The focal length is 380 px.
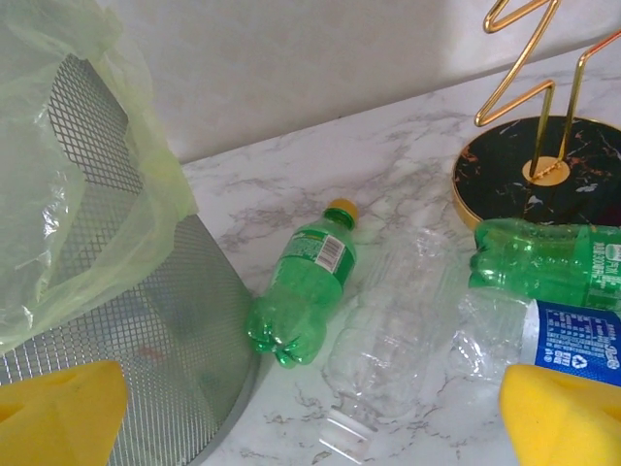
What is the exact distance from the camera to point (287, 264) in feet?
1.008

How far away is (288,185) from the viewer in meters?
0.454

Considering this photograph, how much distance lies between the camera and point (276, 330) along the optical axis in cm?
27.5

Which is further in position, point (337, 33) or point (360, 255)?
point (337, 33)

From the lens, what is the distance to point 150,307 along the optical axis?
20.6 cm

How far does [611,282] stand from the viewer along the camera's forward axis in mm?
225

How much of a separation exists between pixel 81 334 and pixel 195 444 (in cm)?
14.5

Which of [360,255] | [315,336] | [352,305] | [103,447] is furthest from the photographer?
[360,255]

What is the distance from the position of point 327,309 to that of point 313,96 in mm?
309

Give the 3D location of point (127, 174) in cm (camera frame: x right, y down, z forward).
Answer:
(-8.3, -2.8, 17.3)

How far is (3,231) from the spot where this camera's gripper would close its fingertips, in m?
0.097

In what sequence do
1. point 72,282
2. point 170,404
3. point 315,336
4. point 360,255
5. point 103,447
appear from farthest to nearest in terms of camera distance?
point 360,255 → point 315,336 → point 170,404 → point 72,282 → point 103,447

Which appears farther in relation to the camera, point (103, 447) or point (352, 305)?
point (352, 305)

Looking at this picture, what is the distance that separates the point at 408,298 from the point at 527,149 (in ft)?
0.602

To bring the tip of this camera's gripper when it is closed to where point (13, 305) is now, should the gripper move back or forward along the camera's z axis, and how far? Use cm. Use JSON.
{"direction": "forward", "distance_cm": 2.8}

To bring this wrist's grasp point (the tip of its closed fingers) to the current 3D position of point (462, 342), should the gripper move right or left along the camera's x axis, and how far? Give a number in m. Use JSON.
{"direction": "right", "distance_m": 0.094}

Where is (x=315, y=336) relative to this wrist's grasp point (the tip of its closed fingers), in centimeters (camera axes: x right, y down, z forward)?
(0.4, 3.8, 18.9)

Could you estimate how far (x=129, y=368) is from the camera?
20.1cm

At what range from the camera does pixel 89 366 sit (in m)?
0.086

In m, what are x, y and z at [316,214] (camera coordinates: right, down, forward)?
(0.007, -0.024, 0.412)

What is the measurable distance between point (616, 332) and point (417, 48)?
37.4cm

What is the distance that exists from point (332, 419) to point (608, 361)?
6.26 inches

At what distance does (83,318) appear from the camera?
169 millimetres

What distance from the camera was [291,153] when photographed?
49.0cm

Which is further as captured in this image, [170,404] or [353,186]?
[353,186]

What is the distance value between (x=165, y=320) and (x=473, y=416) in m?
0.207

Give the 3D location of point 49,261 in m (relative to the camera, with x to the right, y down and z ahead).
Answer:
(-0.086, 0.008, 0.125)
